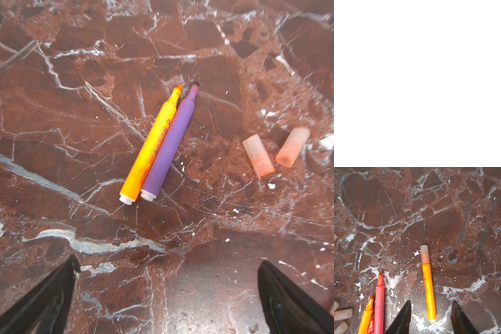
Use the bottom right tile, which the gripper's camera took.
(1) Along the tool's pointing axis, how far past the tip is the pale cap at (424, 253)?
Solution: About 10.1 cm
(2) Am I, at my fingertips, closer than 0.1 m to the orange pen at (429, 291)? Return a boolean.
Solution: True
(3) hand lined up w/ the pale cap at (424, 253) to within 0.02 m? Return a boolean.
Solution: True
